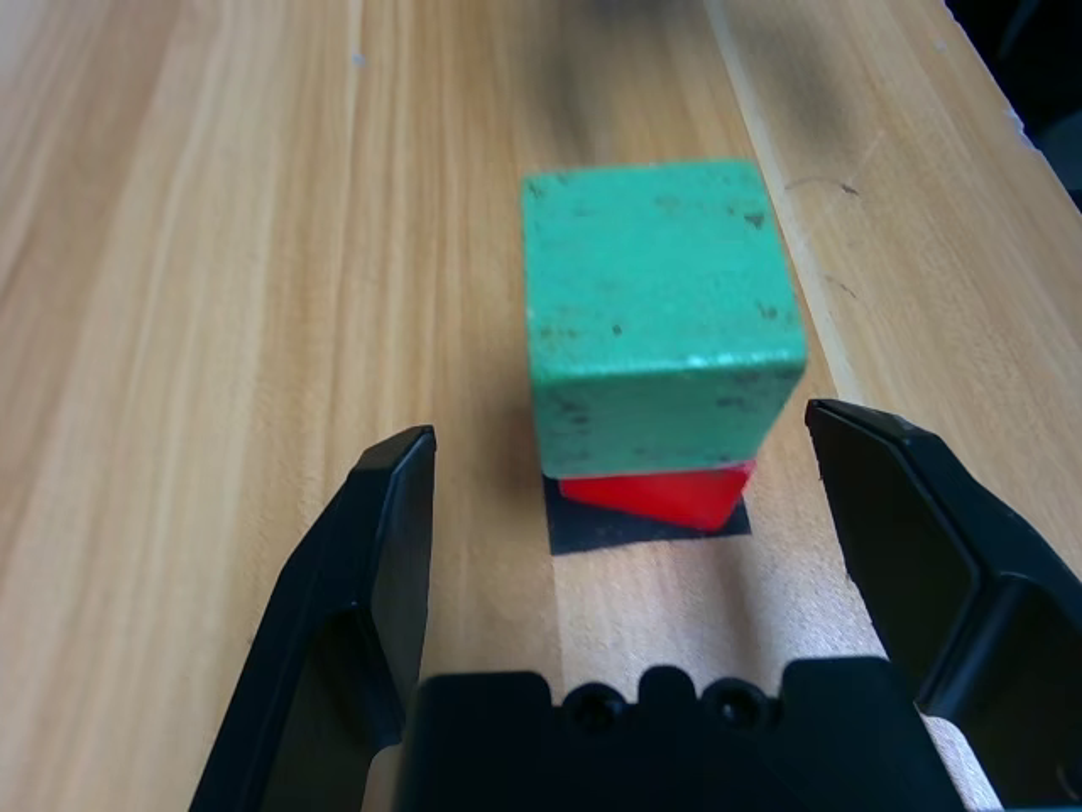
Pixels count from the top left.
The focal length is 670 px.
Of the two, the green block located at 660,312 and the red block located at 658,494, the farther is the red block.
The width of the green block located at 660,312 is 4 centimetres.
